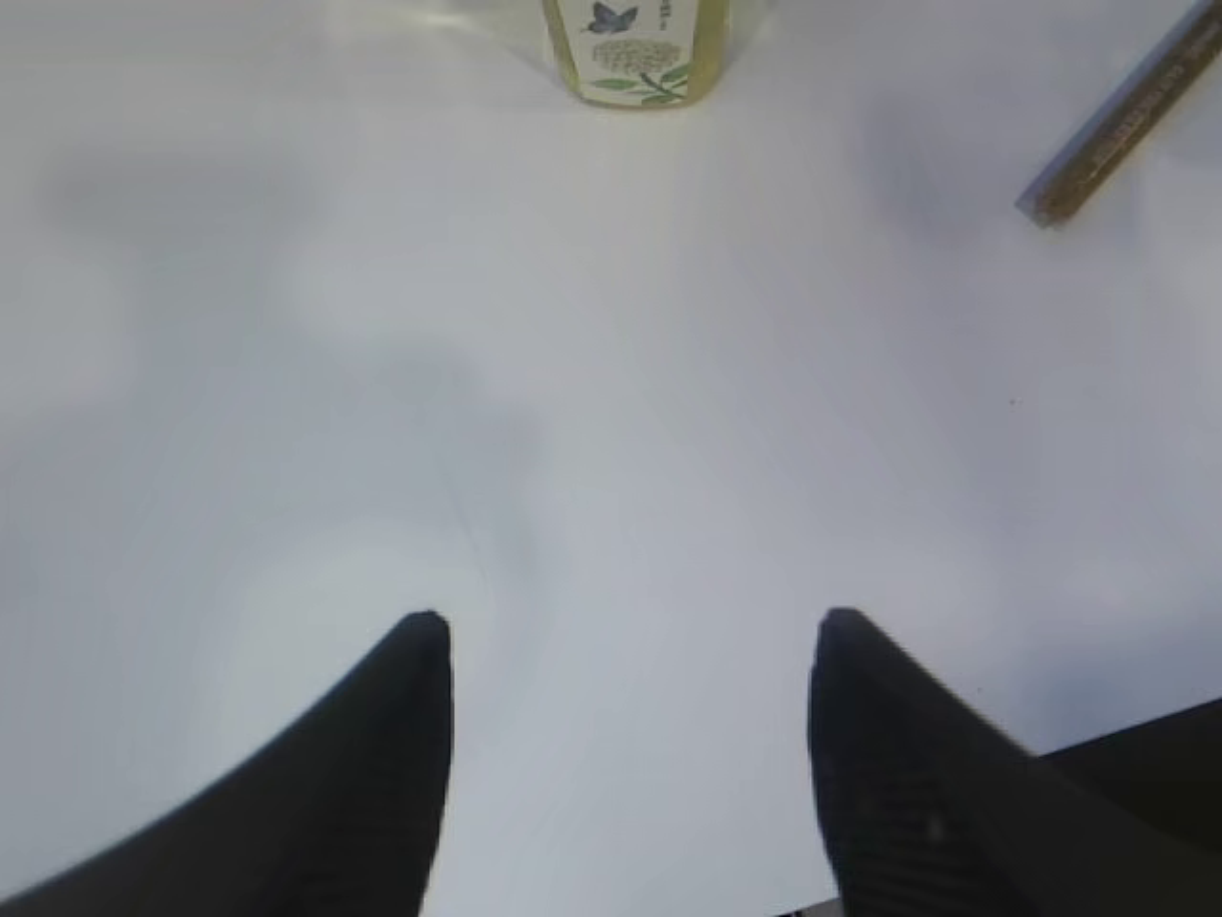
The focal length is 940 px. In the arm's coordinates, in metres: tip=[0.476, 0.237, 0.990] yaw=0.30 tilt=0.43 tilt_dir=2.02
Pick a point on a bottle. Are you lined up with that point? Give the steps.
Bottle: pixel (625, 52)
Spot straight below the gripper: (659, 546)
Gap right in the picture ≈ -0.011 m
Gap up in the picture ≈ 0.160 m
Picture right, in the arm's axes = (cos(yaw), sin(yaw)) = (cos(0.30), sin(0.30)) = (0.955, 0.296)
Picture up, in the arm's axes = (-sin(yaw), cos(yaw)) = (-0.296, 0.955)
Move = gap right × picture right + gap up × picture up = -0.011 × (0.955, 0.296) + 0.160 × (-0.296, 0.955) = (-0.058, 0.150) m
Target = tip + move = (0.476, 0.237) + (-0.058, 0.150) = (0.418, 0.387) m
Length of the move = √((-0.058)² + 0.150²) = 0.161 m
Lined up (within 0.02 m)? 0.161 ≥ 0.02, so no
